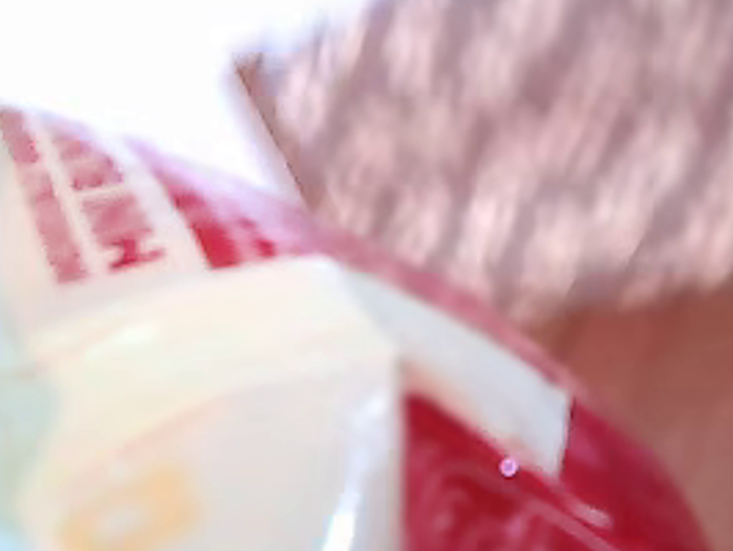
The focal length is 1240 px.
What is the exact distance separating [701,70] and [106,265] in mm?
462

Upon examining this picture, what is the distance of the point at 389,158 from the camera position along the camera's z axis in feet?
2.119

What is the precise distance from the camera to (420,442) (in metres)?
0.088

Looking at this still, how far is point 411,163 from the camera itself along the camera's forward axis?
0.639 meters

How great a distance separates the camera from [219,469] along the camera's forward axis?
0.287ft

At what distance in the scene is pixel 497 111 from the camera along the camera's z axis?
0.595 meters

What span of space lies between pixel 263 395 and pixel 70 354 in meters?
0.015

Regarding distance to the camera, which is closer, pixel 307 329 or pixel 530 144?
pixel 307 329

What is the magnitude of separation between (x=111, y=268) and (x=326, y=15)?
20.70 inches

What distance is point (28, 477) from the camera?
8.7 centimetres

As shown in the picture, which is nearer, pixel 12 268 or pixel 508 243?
pixel 12 268

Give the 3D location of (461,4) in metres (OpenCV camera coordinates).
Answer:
(0.043, -0.120, 0.572)

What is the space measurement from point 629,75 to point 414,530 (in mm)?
487

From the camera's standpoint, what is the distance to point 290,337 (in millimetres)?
95

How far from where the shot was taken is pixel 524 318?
63.3cm

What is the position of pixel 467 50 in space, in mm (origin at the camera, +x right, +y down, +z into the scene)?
(47, -102, 584)

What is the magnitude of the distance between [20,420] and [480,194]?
54.6cm

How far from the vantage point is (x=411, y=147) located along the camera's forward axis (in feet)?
2.078

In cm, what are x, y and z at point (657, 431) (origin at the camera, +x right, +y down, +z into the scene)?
(11.8, 6.3, 49.7)

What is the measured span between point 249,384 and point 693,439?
16.34 inches
